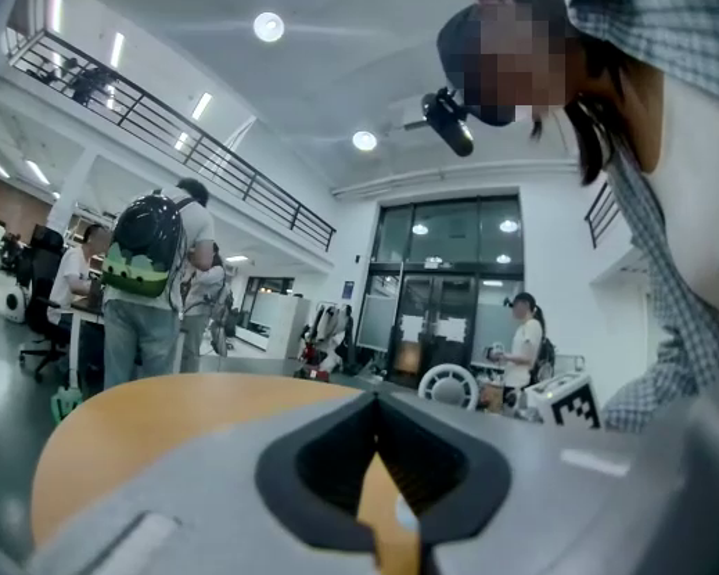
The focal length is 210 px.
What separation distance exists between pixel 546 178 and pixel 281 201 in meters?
4.715

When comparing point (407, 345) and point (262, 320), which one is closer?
point (407, 345)

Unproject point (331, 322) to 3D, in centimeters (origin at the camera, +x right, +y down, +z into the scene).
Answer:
(-49.0, 61.3, 364.0)

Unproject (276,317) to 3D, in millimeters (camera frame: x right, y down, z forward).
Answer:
(-1792, 653, 4307)

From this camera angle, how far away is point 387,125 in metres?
3.027

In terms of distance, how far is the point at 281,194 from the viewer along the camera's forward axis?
3.576m

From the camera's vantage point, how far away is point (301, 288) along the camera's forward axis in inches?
182.10

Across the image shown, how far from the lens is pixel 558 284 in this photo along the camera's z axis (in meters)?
2.273

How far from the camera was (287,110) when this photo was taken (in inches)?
115.69

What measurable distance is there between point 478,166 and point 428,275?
212.8 cm

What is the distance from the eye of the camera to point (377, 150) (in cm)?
355.5

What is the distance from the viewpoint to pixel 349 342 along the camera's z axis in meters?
3.515

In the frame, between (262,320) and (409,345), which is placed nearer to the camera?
(409,345)

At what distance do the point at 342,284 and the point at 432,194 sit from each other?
2480 mm

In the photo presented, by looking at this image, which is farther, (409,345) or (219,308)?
(409,345)

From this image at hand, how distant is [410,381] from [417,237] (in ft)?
8.702

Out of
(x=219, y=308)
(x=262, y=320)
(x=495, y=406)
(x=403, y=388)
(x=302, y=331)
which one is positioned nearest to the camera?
(x=219, y=308)

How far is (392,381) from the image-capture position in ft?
11.139

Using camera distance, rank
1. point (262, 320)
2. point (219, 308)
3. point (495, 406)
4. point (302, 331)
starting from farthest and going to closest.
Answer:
point (262, 320) > point (302, 331) > point (495, 406) > point (219, 308)

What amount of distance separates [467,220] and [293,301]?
374.7 centimetres

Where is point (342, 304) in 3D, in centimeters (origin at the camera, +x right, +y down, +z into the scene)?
(-31.7, 31.7, 395.6)

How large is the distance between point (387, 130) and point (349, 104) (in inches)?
30.32

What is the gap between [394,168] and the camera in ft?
12.719
